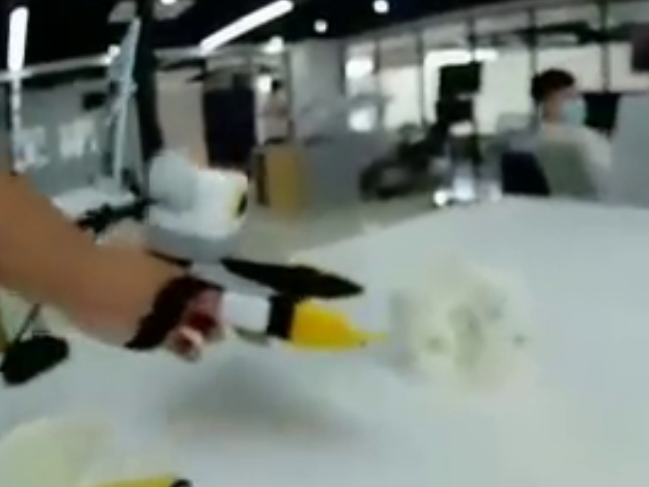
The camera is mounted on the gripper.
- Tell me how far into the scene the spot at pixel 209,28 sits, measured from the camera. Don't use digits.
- five thousand eight hundred ninety-nine millimetres
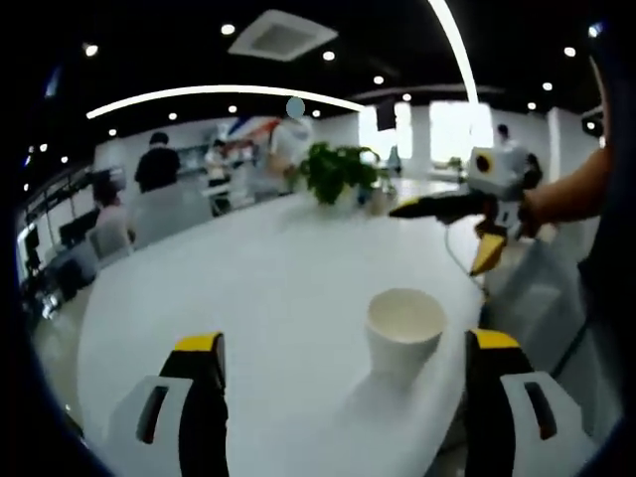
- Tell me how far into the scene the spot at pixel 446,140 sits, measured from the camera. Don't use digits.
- four thousand two hundred ninety-one millimetres
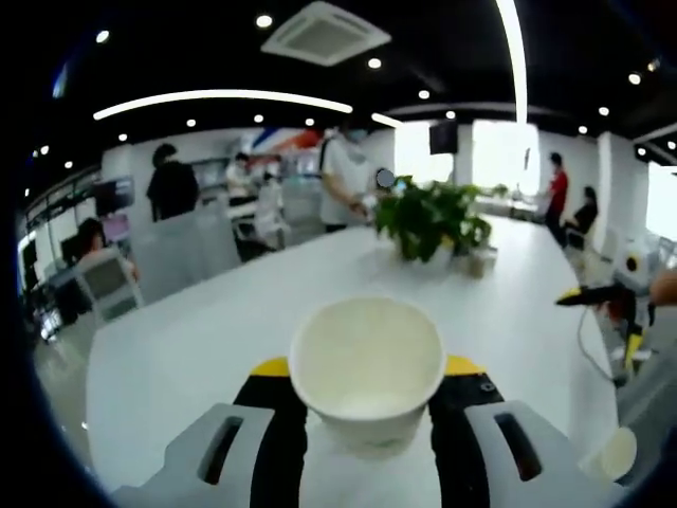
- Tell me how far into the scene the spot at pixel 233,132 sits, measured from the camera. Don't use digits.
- three thousand seven hundred thirty-one millimetres
